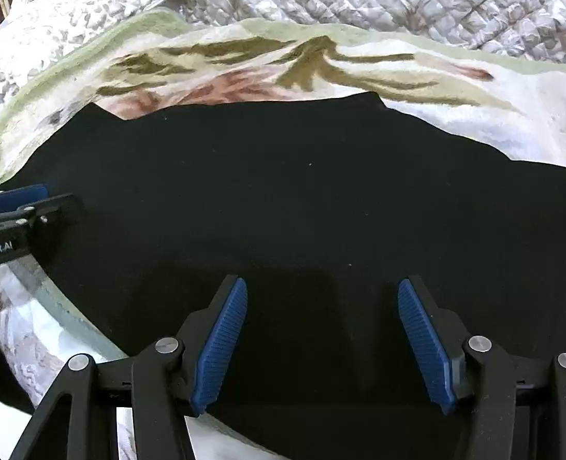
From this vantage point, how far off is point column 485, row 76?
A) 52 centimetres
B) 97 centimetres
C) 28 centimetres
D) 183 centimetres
C
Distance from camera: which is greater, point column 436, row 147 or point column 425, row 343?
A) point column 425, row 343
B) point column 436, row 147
B
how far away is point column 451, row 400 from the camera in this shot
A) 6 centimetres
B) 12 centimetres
A
